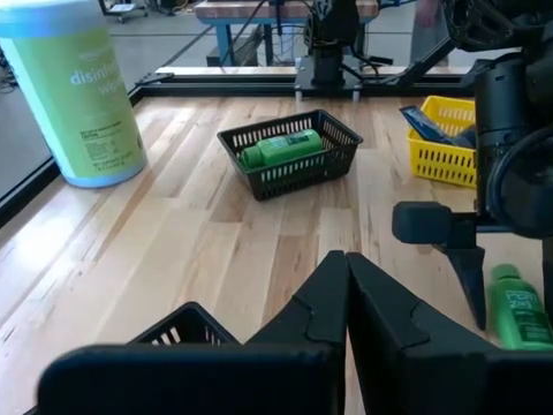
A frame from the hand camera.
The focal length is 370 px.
Distance of point <164, 182> from the lens? Give it in centimeters. about 50.6 centimetres
Distance of point <379, 43> from the lens? Give it in centimeters. about 355.5 centimetres
Distance of point <243, 253> from the lens? Give it in centimeters. about 38.6 centimetres
Distance of point <187, 304> from the lens? Give it in centimeters. about 27.0 centimetres
Distance of point <327, 135> from the lens? Give it in centimeters. about 51.6 centimetres
Distance of point <252, 59> from the lens? Give it in centimeters. about 233.3 centimetres
Please compute the straight-line distance between point <187, 304> and point <243, 253>. Give it in centimeters. about 12.1 centimetres
How far is point <302, 210> from where the picture was taken? Give it in centimeters. about 43.4 centimetres
